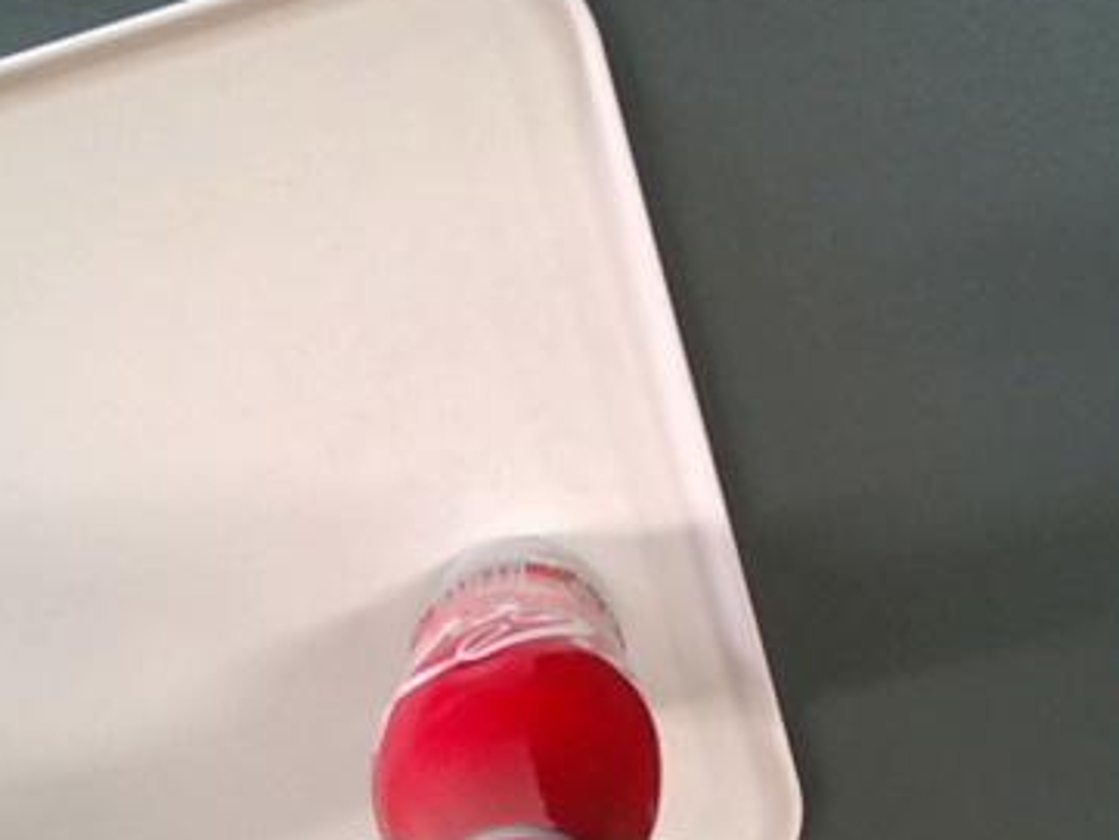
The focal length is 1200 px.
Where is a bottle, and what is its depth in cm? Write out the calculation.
Position in the image: (519, 748)
Opposite edges: (379, 826), (652, 826)
Span in the image = 652 - 379 = 273 px
Physical span: about 4.2 cm
Distance from the camera = focal length * physical span / span in the image = 1200 * 4.2 / 273 = 18.5 cm
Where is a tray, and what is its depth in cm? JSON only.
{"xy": [51, 404], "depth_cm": 29.3}
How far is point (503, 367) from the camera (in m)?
0.291
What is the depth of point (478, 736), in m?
0.180
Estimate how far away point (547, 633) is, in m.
0.208
